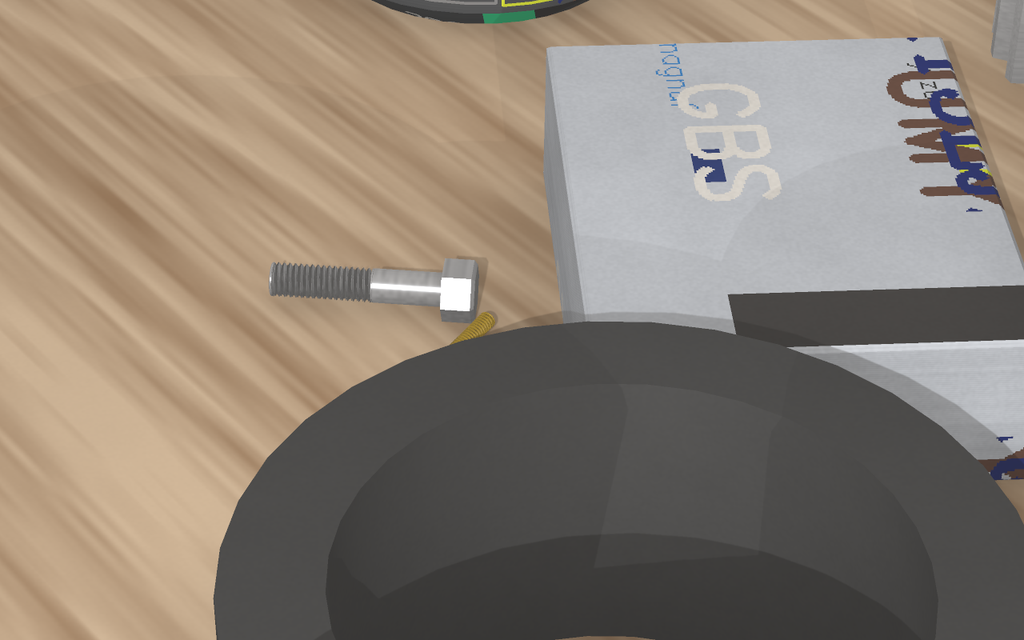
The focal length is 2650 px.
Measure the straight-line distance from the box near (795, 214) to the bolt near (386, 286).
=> Best guess: 2.8 inches.
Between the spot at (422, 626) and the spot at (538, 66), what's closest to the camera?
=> That would be the spot at (422, 626).
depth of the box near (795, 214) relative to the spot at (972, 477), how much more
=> The box near (795, 214) is farther by 3.1 inches.
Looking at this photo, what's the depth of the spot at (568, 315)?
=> It's about 17.1 inches away.
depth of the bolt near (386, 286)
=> That's 17.5 inches.
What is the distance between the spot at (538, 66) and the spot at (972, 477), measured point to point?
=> That's roughly 7.4 inches.
